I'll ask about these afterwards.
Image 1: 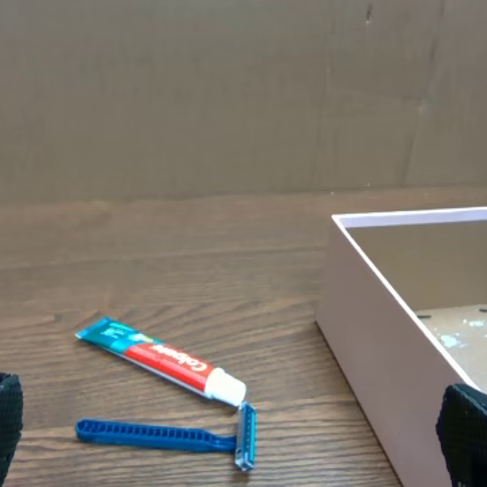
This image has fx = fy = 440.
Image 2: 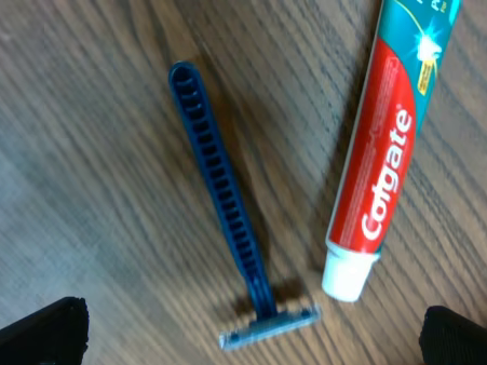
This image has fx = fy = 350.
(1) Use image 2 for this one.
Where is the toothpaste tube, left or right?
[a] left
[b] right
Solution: b
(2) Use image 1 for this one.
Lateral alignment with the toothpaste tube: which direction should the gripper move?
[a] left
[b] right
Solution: a
